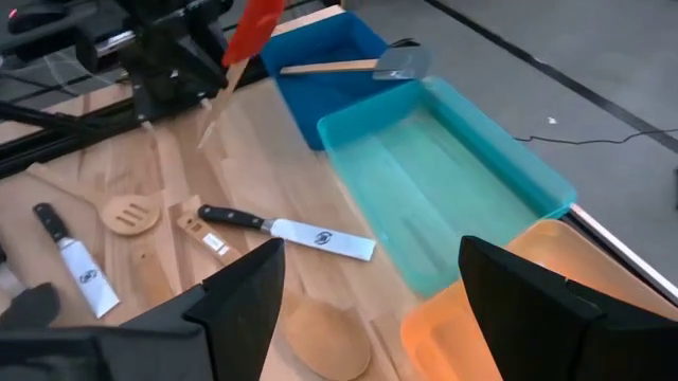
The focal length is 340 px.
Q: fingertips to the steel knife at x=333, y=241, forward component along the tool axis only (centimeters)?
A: 26.6 cm
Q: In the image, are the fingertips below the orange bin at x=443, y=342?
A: no
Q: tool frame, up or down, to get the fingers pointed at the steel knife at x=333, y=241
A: down
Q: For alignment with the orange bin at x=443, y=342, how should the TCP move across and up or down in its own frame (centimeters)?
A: 8.2 cm to the right / 19.3 cm down
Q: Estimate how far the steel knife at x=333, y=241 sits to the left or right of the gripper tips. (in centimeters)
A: 2.7 cm to the left
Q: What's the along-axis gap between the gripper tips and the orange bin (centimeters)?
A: 15.9 cm
